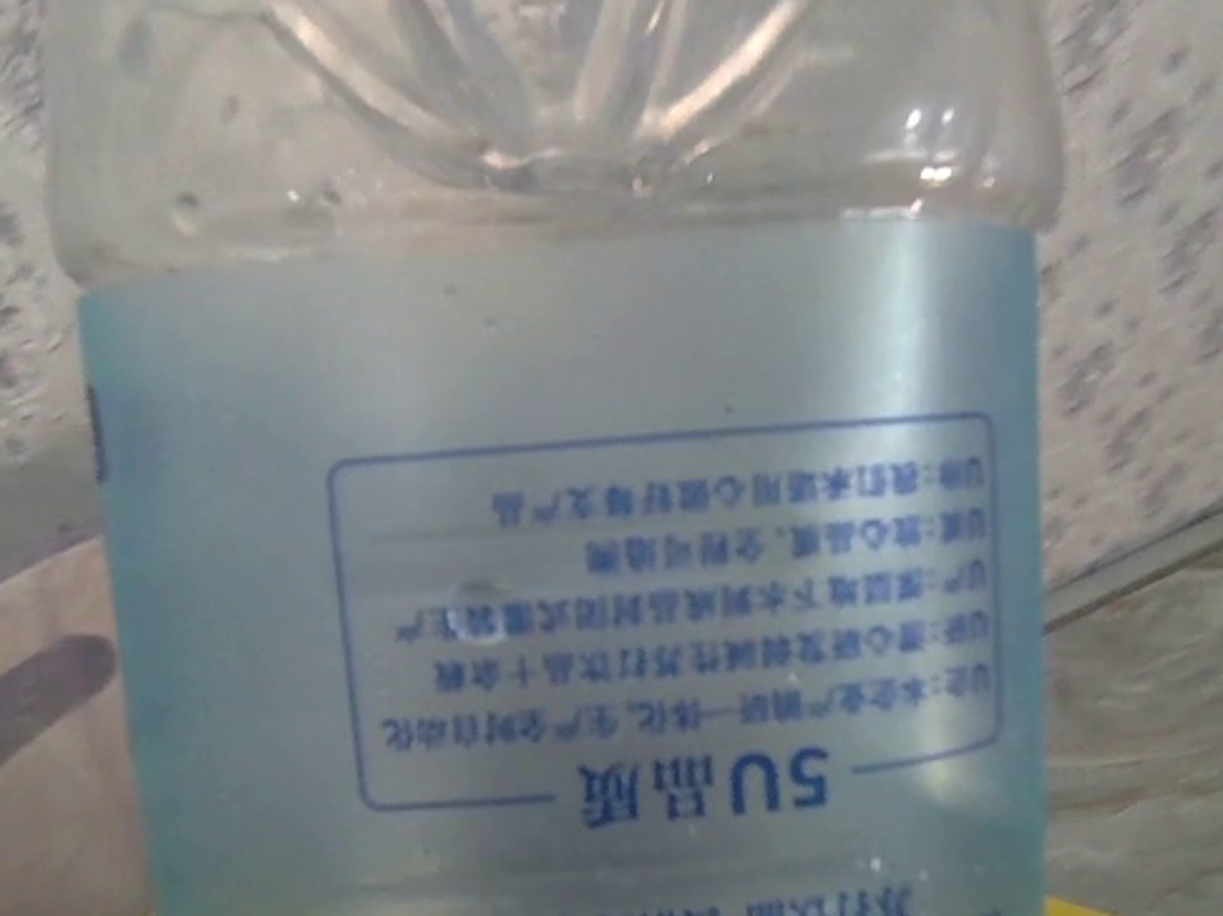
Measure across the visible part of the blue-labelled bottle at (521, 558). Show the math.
Actual size ≈ 5.2 cm
Edges: (111, 558), (1038, 558)
Size in the image = 1038 - 111 = 927 px
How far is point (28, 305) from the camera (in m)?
0.302
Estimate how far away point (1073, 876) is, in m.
0.520
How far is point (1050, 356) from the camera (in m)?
0.549
